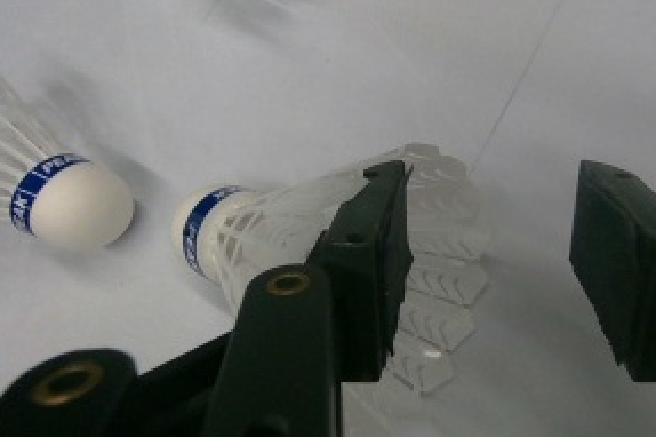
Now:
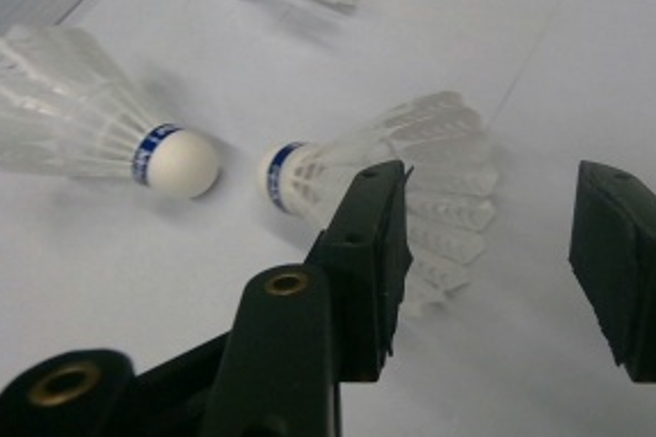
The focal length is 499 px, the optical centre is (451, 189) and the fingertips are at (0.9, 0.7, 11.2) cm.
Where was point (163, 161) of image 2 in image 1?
[52, 206]
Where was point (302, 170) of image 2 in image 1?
[235, 220]
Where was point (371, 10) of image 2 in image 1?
out of view
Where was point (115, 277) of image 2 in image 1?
[5, 350]
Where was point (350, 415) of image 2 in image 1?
out of view
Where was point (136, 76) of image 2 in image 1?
[34, 79]
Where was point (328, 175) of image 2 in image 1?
[266, 226]
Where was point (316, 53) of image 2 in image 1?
[260, 50]
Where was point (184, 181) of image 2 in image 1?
[85, 229]
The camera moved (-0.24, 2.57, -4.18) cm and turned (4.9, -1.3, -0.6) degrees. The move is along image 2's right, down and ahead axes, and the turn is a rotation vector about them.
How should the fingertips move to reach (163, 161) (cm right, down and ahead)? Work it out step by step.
Match in image 1: (52, 206)
Lens distortion: small
With the camera's turn undone = (52, 206) rotated by (-4.9, 1.3, 0.6) degrees = (67, 244)
Disparity in x = 67 − 163 = -96 px
Pixels from centre = 67 − 451 = -384 px
Depth = (focal length × move right − pixels from centre × move ahead) ÷ disparity = (499 × (-0.24) − (-384) × (-4.18)) ÷ (-96) = (-119.76 − 1605.12) ÷ (-96) = -1724.88 ÷ (-96) = 18.0 cm
Right of the camera = (x − centre x) × depth ÷ focal length = (163 − 451) × 18.0 ÷ 499 = -10.4 cm
Down from the camera = (y − centre y) × depth ÷ focal length = (161 − 189) × 18.0 ÷ 499 = -1.0 cm
Offset = (right, down, depth) − fingertips = (-10.4, -1.0, 18.0) − (0.9, 0.7, 11.2) = (-11.3, -1.7, 6.8) cm
Between the fingers? no
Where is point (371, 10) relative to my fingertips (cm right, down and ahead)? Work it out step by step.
Match in image 1: out of view, so can't triangulate
Depth by eye ≈ 22.5 cm
Right of the camera = (x − centre x) × depth ÷ focal length = (371 − 451) × 22.5 ÷ 499 = -3.6 cm
Down from the camera = (y − centre y) × depth ÷ focal length = (10 − 189) × 22.5 ÷ 499 = -8.1 cm
Offset = (right, down, depth) − fingertips = (-3.6, -8.1, 22.5) − (0.9, 0.7, 11.2) = (-4.5, -8.8, 11.3) cm
Between the fingers? no
